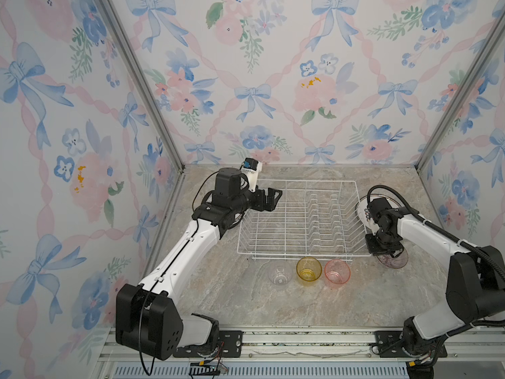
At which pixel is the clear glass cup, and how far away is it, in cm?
(259, 239), 97.1 cm
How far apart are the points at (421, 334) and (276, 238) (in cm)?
54.6
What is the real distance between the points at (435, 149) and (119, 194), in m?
1.275
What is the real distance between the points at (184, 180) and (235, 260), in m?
0.511
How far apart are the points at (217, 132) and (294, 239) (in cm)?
58.3
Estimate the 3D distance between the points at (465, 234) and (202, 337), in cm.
95.8
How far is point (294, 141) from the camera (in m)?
1.154
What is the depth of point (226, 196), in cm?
60.6
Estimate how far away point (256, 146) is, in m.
1.181
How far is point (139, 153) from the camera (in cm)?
93.7
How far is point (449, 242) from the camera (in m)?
0.520
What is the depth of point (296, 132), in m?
1.125
